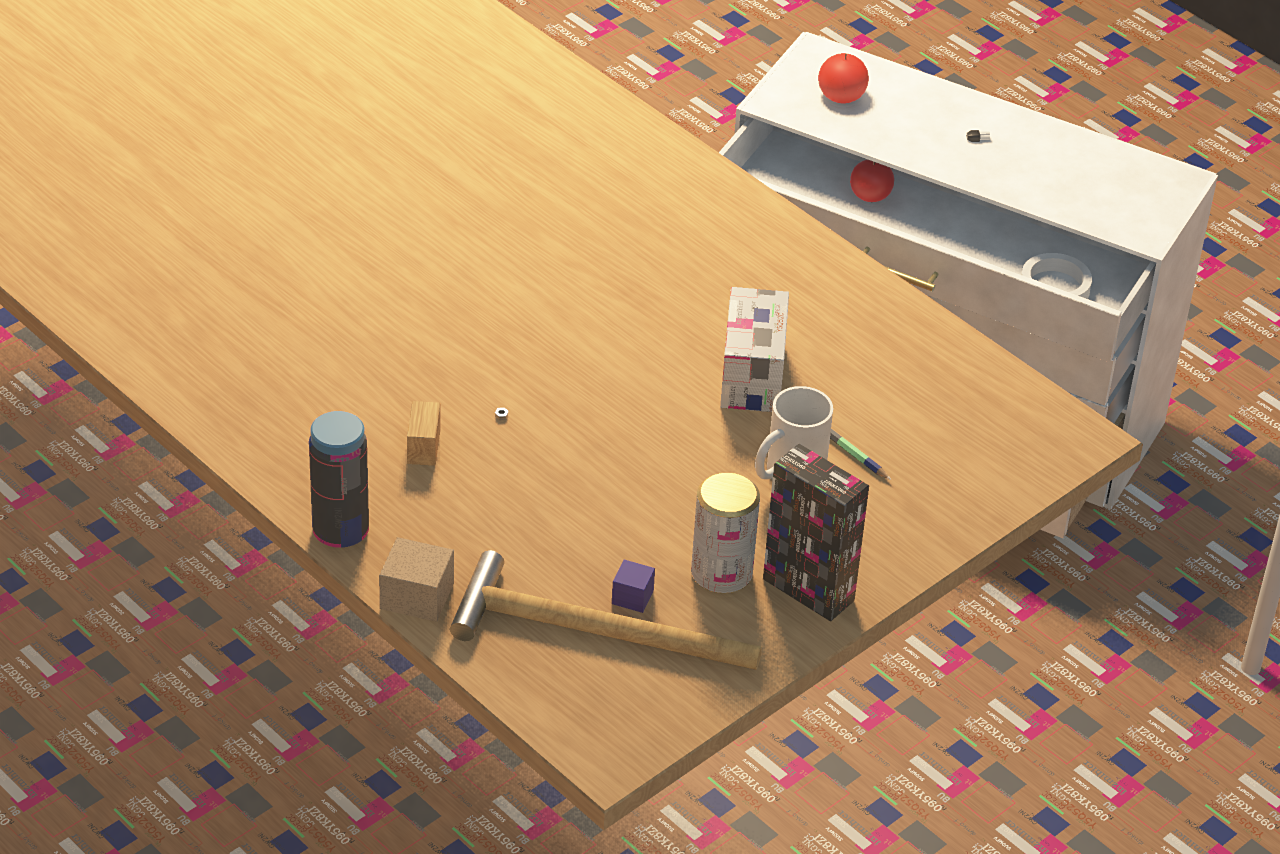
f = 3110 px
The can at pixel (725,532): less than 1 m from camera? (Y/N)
N
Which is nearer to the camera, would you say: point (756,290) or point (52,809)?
point (756,290)
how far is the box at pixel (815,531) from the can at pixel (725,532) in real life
~0.09 m
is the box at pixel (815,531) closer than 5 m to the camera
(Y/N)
Y
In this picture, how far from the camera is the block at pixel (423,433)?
~3.40 m
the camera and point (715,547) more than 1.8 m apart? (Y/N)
Y
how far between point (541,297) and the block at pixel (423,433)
~0.31 m
